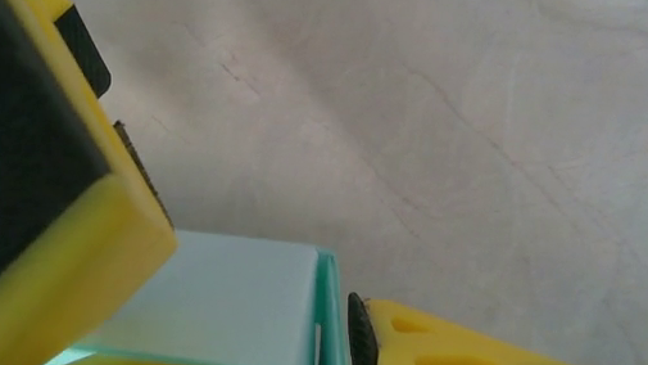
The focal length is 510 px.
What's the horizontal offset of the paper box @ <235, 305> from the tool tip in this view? 0.012 m left
